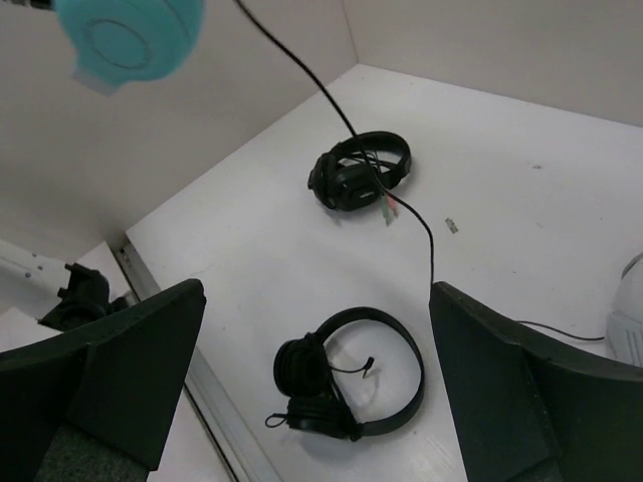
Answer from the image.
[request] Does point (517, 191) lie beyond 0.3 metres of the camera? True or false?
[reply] true
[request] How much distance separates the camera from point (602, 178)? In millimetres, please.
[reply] 546 millimetres
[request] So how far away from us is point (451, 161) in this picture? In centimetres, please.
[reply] 66.4 centimetres
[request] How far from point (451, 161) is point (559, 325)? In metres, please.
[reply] 0.326 metres
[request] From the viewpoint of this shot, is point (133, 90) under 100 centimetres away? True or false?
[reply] true
